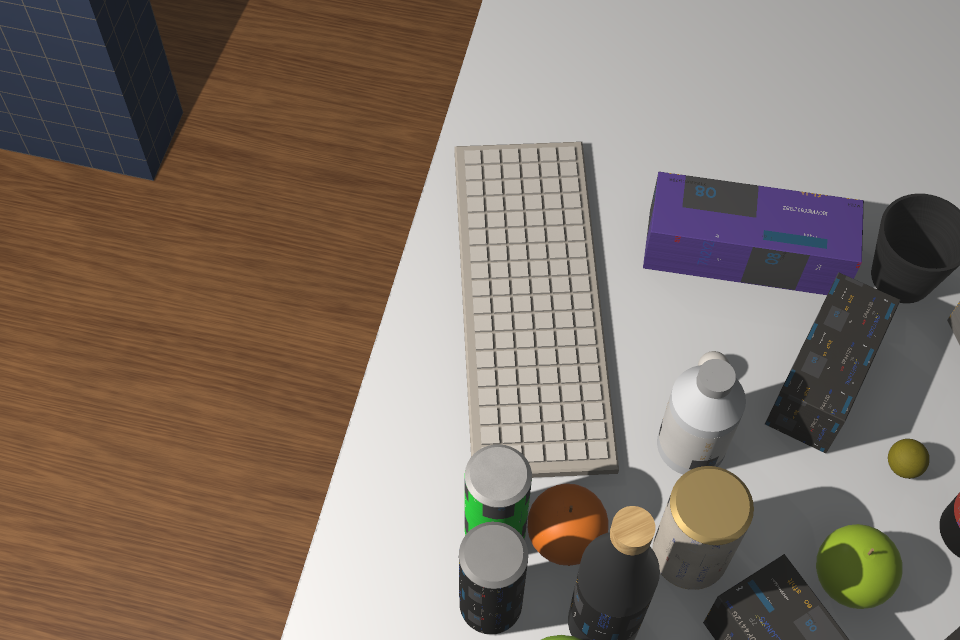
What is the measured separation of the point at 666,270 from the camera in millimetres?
1284

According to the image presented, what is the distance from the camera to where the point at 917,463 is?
3.800ft

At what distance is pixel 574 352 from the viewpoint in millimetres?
1224

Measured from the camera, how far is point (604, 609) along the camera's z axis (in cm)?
99.6

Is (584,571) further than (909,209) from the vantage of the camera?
No

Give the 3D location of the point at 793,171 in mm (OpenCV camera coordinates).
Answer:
(318, -150, 1346)

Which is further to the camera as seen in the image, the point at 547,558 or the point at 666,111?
the point at 666,111

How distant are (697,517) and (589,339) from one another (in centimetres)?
24.7

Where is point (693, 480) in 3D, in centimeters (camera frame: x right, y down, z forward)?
(16.9, 12.7, 105.2)

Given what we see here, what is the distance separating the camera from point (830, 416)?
44.89 inches

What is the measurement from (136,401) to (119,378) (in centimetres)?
4.8

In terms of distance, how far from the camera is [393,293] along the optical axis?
4.175ft

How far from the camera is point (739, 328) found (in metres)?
1.258

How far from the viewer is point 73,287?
2.033 meters

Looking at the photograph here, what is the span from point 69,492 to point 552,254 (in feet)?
3.058

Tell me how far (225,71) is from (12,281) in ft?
1.650

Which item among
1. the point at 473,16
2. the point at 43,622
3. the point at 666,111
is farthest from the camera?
the point at 473,16
